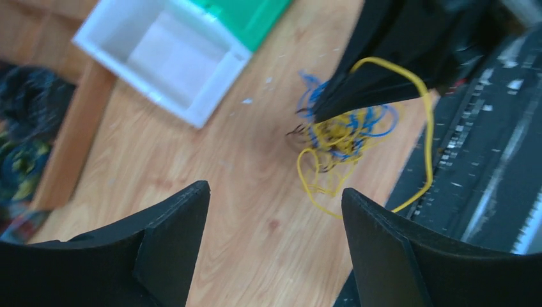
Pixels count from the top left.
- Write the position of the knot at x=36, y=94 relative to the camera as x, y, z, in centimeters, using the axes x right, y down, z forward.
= (-32.3, -8.4, 36.9)
